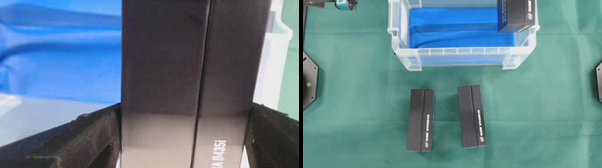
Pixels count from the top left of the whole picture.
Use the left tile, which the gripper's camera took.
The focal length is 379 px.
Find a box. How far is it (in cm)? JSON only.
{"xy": [195, 40], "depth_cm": 12.1}
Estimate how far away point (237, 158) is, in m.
0.152
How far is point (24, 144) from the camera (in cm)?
10.2
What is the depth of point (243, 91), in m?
0.136
